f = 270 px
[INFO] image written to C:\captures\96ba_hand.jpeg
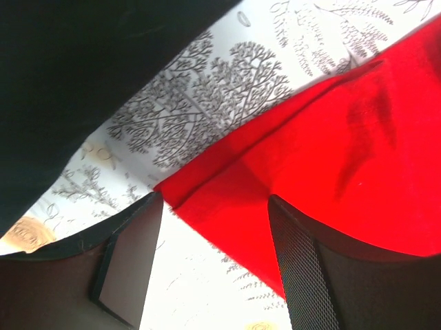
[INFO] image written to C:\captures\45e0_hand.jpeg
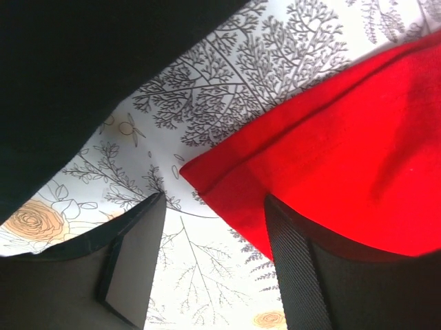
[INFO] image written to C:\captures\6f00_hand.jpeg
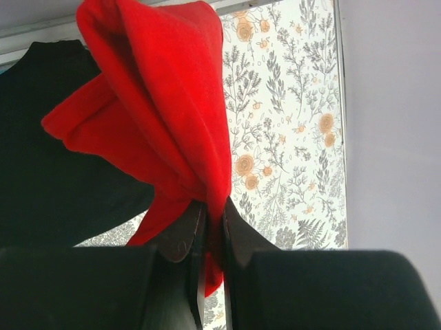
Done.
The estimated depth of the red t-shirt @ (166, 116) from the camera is 11 cm.
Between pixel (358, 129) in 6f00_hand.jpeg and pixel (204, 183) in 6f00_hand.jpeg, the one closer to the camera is pixel (204, 183) in 6f00_hand.jpeg.
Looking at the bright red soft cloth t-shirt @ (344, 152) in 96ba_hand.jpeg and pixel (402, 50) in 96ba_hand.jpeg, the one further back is the bright red soft cloth t-shirt @ (344, 152) in 96ba_hand.jpeg.
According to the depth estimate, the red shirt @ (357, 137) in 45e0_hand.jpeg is 12 cm from the camera.
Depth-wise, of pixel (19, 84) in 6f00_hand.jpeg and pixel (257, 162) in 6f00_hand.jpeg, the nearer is pixel (19, 84) in 6f00_hand.jpeg.
